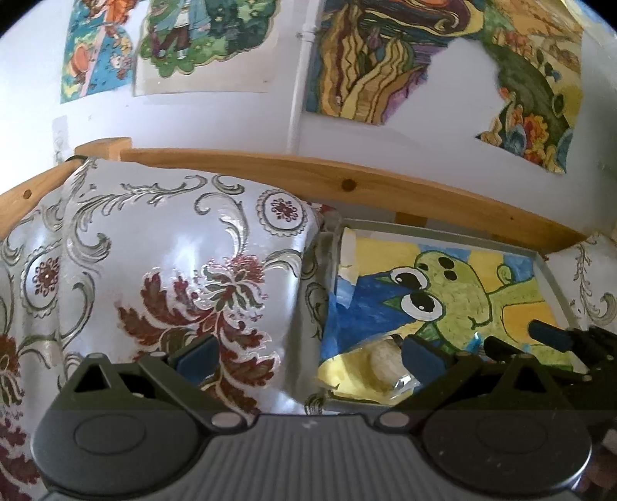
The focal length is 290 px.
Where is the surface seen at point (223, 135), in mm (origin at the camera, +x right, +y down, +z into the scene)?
(-144, -218, 420)

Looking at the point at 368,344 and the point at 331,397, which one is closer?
the point at 331,397

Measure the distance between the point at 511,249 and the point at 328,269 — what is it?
12.36 inches

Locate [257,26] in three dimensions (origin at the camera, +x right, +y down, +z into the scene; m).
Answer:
(-0.083, -0.374, 0.321)

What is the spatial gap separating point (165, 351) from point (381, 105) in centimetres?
43.3

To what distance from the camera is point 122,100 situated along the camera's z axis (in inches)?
14.91

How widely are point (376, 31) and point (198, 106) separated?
1.021ft

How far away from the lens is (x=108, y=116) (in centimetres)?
39.3

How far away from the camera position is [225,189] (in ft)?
0.98

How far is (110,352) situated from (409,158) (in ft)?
1.55

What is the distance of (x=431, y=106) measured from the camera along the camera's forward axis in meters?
0.38

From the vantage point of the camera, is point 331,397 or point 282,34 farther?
point 282,34

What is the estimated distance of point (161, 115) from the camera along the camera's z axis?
0.40 meters

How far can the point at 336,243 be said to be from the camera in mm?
364

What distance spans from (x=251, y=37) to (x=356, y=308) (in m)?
0.43

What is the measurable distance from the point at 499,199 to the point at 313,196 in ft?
1.15

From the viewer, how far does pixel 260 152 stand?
39.0cm

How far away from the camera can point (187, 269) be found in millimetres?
253

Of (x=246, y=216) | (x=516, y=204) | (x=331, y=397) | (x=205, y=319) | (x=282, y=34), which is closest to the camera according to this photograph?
(x=331, y=397)

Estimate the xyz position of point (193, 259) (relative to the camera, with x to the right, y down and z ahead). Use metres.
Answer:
(-0.112, -0.008, 0.258)

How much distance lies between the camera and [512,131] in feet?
1.23

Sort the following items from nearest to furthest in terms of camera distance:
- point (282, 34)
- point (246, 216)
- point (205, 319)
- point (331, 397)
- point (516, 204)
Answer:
point (331, 397), point (205, 319), point (246, 216), point (282, 34), point (516, 204)
